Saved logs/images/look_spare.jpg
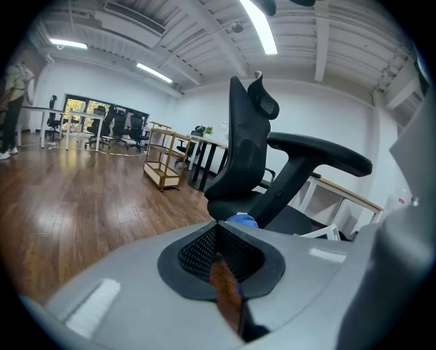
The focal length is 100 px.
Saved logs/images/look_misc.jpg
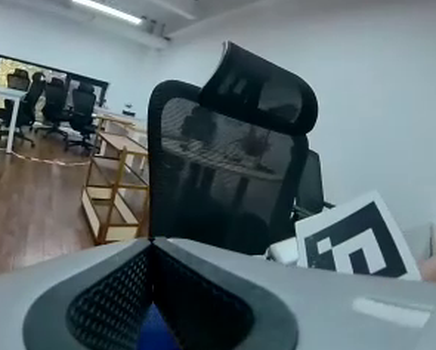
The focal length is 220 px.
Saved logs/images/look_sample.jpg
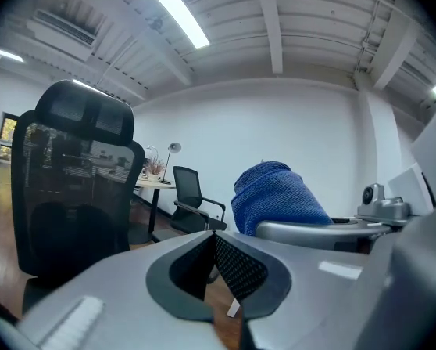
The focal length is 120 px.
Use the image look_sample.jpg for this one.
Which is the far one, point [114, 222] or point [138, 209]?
point [138, 209]
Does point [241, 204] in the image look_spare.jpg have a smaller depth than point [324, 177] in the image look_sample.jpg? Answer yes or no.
yes
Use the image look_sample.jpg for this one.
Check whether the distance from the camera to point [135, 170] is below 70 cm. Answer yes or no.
yes
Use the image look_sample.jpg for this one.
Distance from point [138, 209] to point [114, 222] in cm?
about 208.0 cm
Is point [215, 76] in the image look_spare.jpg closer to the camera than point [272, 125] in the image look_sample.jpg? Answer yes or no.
no
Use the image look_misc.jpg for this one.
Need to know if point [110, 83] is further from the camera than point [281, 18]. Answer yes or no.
yes
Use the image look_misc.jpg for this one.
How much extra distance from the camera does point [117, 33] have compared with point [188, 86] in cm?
about 311.9 cm
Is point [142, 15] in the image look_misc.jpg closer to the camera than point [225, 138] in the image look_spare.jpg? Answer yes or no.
no
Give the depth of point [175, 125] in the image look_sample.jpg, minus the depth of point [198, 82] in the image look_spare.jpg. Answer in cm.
-54.2 cm
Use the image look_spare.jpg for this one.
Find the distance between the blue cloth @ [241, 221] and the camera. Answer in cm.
about 21.1 cm
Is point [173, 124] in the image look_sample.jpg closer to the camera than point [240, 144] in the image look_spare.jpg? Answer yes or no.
no
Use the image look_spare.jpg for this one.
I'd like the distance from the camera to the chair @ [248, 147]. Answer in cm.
about 53.0 cm
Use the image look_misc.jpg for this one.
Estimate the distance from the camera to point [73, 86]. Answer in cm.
about 362.8 cm
